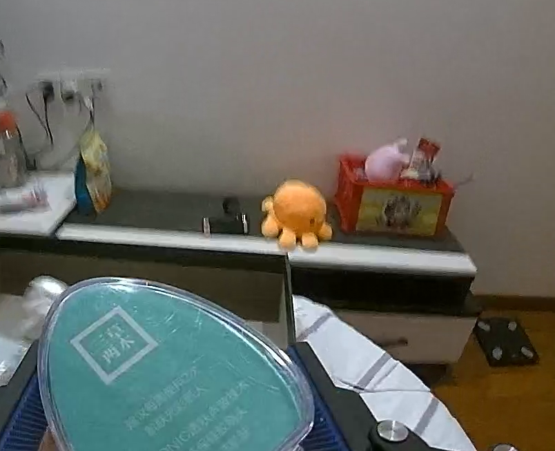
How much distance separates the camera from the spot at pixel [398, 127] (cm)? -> about 131.0 centimeters
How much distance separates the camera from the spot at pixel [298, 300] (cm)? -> about 40.1 centimeters
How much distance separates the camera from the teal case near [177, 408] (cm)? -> about 8.2 centimeters
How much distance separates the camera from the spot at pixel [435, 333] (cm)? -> about 115.4 centimeters
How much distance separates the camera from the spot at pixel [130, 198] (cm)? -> about 128.1 centimeters
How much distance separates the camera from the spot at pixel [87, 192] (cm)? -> about 114.4 centimeters
